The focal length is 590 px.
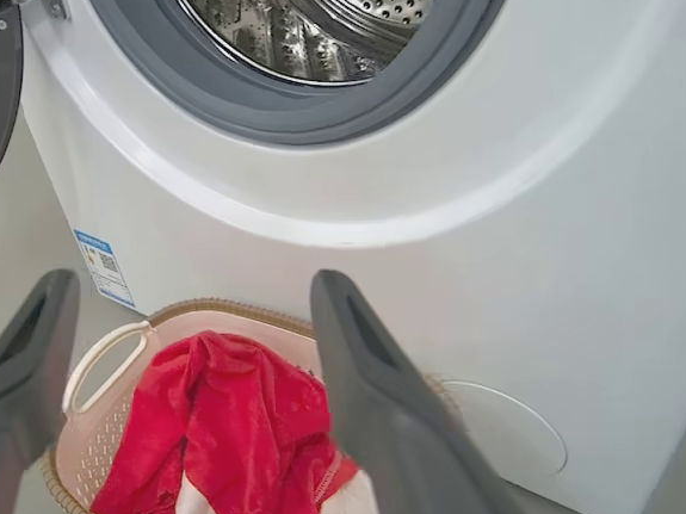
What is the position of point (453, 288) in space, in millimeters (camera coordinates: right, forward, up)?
(74, 450, -22)

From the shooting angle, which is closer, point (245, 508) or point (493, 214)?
point (493, 214)

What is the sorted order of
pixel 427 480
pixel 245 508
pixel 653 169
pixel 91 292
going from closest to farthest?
pixel 427 480 → pixel 653 169 → pixel 245 508 → pixel 91 292

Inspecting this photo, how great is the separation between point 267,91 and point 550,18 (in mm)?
234

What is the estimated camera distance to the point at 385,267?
465 millimetres

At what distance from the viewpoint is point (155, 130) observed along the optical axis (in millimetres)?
524

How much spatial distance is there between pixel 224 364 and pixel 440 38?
11.19 inches

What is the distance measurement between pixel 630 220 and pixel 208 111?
0.993 ft

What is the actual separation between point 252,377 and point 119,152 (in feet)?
0.82

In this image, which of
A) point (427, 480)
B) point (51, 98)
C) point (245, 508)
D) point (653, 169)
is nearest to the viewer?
point (427, 480)

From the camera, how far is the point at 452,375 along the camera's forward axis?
0.51 metres

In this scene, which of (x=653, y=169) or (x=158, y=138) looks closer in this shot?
(x=653, y=169)

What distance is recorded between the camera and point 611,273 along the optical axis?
0.39 m

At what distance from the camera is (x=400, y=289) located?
474mm

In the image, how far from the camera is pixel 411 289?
468mm

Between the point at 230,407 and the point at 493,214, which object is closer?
the point at 493,214

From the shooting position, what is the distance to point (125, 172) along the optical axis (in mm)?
549

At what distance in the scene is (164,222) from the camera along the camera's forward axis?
0.57 metres

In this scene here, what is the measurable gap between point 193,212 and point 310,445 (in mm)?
233

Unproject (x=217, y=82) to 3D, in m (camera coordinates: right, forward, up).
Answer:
(-0.106, 0.490, 0.150)

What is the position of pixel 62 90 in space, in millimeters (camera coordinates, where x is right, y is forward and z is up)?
(-268, 517, 164)

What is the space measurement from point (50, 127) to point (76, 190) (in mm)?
83

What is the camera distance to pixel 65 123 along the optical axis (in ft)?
1.80
